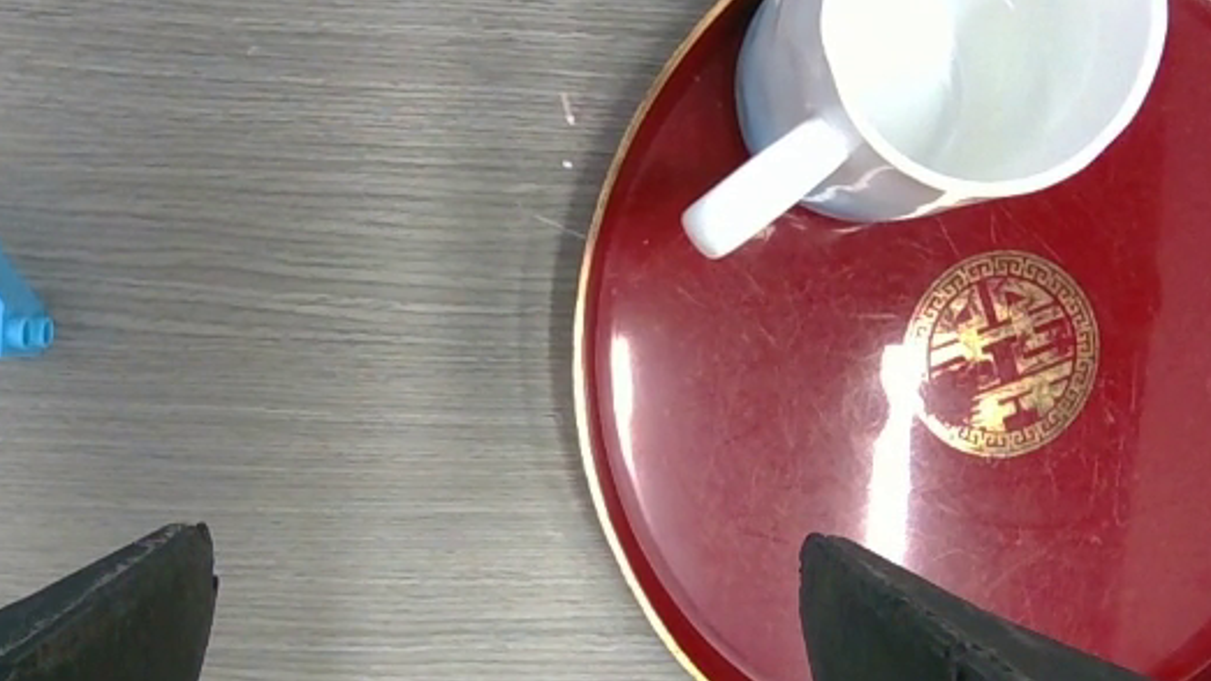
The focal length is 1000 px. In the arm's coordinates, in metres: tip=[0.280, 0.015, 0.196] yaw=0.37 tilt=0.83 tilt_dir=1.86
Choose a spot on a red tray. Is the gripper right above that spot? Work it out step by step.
Red tray: pixel (1207, 469)
Where the gripper would land: (463, 455)
Gap right in the image ~ 0.263 m
Gap up in the image ~ -0.007 m
Image right, in the arm's axes = (cos(yaw), sin(yaw)) = (cos(0.37), sin(0.37)) = (0.932, 0.362)
Image up, in the arm's axes = (-sin(yaw), cos(yaw)) = (-0.362, 0.932)
Move = gap right * image right + gap up * image up = 0.263 * (0.932, 0.362) + (-0.007) * (-0.362, 0.932) = (0.248, 0.089) m
Target = tip + move = (0.280, 0.015) + (0.248, 0.089) = (0.528, 0.104) m
Distance to move = sqrt(0.248**2 + 0.089**2) = 0.263 m
Lined up (within 0.02 m)? 0.263 >= 0.02, so no
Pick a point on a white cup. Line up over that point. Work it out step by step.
White cup: pixel (975, 40)
Where the gripper would land: (463, 455)
Gap right in the image ~ 0.153 m
Gap up in the image ~ 0.127 m
Image right, in the arm's axes = (cos(yaw), sin(yaw)) = (cos(0.37), sin(0.37)) = (0.932, 0.362)
Image up, in the arm's axes = (-sin(yaw), cos(yaw)) = (-0.362, 0.932)
Move = gap right * image right + gap up * image up = 0.153 * (0.932, 0.362) + 0.127 * (-0.362, 0.932) = (0.097, 0.174) m
Target = tip + move = (0.280, 0.015) + (0.097, 0.174) = (0.377, 0.189) m
Distance to move = sqrt(0.097**2 + 0.174**2) = 0.199 m
Lined up before moving (within 0.02 m)? 0.199 >= 0.02, so no
